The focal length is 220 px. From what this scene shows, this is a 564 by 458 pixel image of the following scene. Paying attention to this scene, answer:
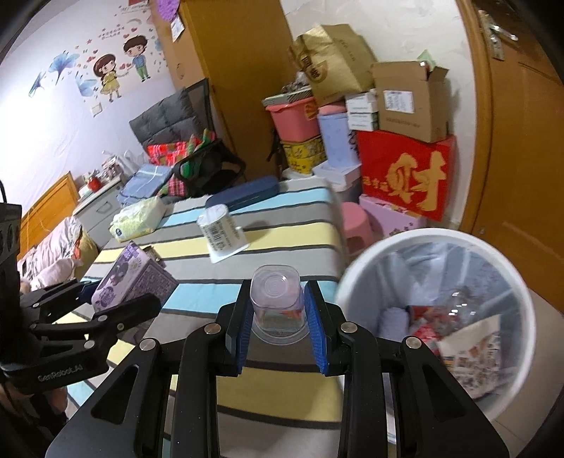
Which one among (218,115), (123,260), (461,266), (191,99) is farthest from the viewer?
(218,115)

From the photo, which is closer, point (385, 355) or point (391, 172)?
point (385, 355)

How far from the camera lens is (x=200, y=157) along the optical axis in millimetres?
746

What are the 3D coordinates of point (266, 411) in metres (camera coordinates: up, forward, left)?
(-0.144, 0.132, 0.009)

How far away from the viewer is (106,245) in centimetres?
46.4

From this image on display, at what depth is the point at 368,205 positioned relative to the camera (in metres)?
0.891

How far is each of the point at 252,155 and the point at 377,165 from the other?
61.3 centimetres

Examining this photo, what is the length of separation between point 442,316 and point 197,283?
321 mm

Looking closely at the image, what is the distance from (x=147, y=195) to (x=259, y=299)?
31.32 inches

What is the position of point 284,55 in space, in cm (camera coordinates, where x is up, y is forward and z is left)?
(95.3, 86.5, -4.3)

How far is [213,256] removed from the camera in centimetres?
30.7

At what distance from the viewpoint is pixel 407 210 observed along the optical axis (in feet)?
2.512

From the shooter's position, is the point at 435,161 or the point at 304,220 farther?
the point at 435,161

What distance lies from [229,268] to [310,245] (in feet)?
0.361

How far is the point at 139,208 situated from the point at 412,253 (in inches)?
20.95

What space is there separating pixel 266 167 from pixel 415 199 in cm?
76.0

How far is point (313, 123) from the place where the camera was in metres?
0.908

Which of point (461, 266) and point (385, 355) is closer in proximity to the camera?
point (385, 355)

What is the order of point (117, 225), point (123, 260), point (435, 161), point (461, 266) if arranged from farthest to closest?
point (435, 161) → point (117, 225) → point (461, 266) → point (123, 260)

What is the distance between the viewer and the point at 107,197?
3.141 feet

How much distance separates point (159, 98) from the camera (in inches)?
47.96

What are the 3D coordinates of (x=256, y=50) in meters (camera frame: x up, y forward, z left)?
(0.912, 0.788, 0.100)

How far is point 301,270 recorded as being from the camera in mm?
244
